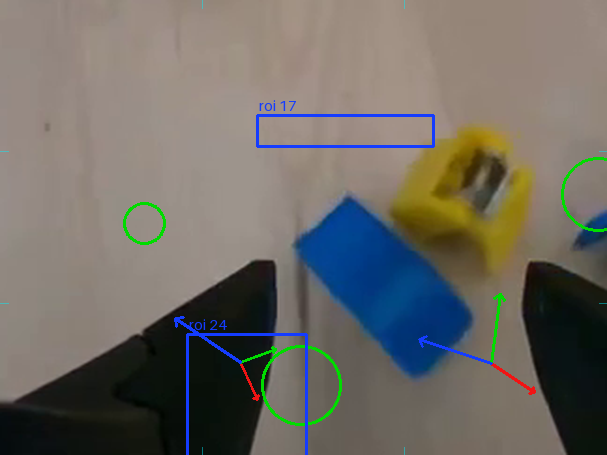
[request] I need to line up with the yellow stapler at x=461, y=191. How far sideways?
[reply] 1.5 centimeters right
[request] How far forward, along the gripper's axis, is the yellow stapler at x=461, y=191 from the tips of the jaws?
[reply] 2.3 centimeters
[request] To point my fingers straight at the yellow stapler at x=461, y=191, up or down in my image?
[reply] Up
